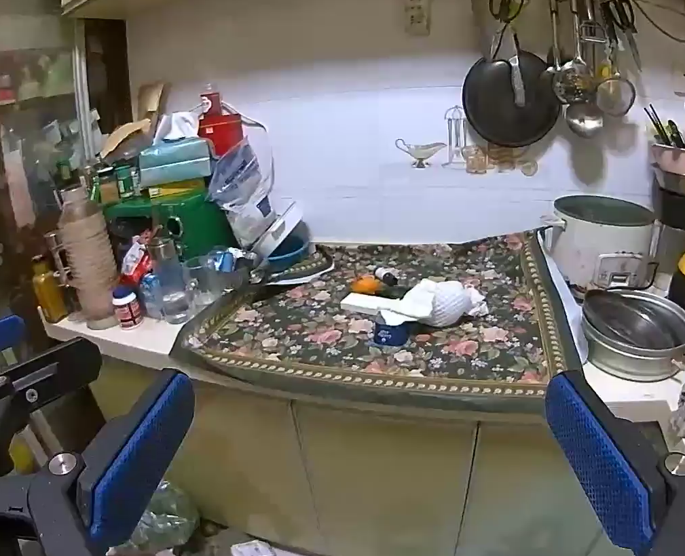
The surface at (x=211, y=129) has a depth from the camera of 1.00 meters.
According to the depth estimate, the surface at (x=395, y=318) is 0.73 meters from the camera.
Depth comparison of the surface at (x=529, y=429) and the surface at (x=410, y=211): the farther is the surface at (x=410, y=211).
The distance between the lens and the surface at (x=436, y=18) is 0.82 meters.
